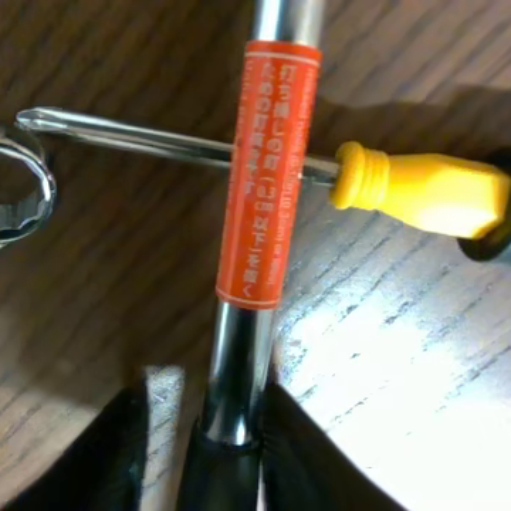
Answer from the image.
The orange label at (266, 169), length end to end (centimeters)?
3.7 cm.
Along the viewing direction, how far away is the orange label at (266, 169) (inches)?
2.5 in.
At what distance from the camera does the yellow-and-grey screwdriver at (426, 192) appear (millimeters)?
66 mm.
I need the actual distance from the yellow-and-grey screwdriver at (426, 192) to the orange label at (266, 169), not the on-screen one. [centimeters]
2.3 cm.
